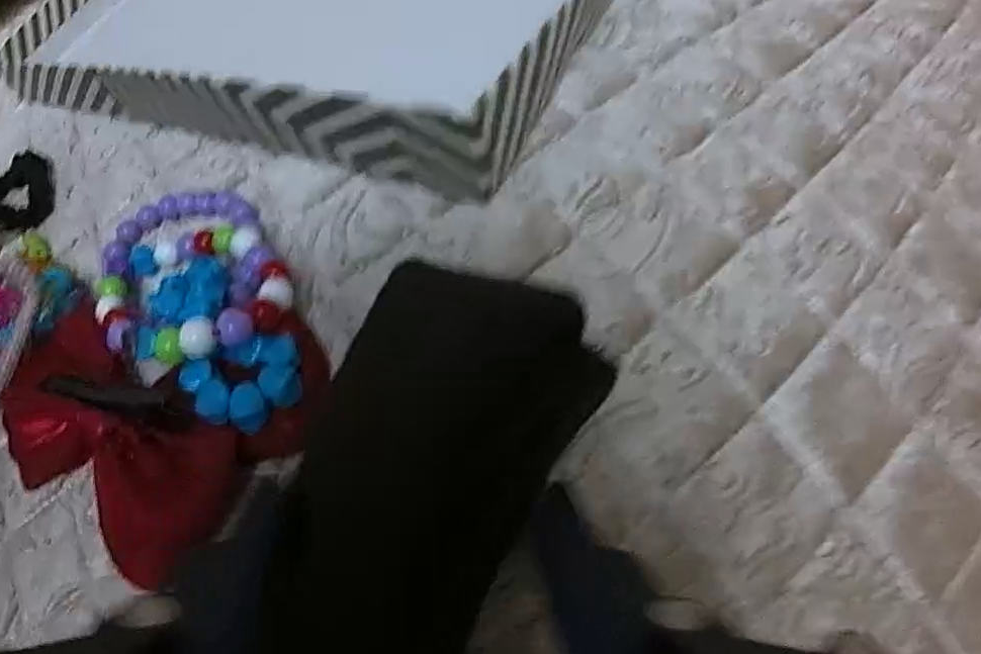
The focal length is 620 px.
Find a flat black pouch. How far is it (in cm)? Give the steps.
Pixel: (433, 493)
Edge pixels: (301, 461), (506, 557)
Apparent span = sqrt((506 - 301)**2 + (557 - 461)**2) = 226 px
Physical span ~ 4.5 cm
Distance = focal length * physical span / apparent span = 620 * 4.5 / 226 = 12.3 cm
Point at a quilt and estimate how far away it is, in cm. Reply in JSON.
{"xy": [889, 250], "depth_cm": 13.7}
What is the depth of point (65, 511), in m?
0.161
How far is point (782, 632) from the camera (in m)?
0.103
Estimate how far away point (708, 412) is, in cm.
13.3
